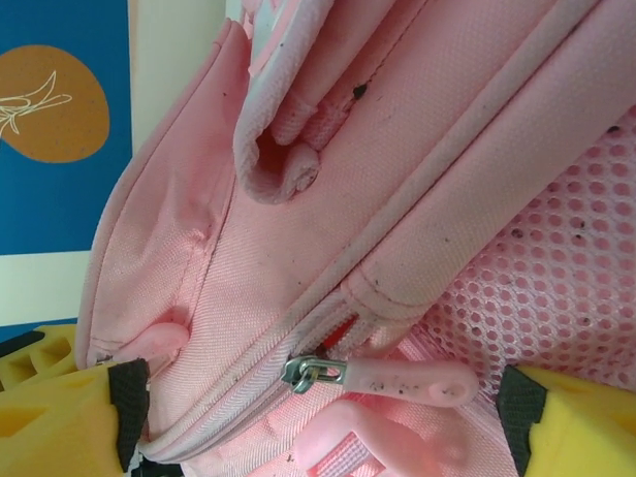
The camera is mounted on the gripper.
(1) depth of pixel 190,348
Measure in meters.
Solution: about 0.13 meters
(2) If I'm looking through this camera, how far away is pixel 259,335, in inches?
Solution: about 4 inches
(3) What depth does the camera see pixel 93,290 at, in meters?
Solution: about 0.12 meters
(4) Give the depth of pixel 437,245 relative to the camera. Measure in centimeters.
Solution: about 8 centimeters
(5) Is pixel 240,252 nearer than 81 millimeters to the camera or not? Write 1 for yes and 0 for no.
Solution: 0
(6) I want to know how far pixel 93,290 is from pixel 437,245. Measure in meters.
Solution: about 0.10 meters
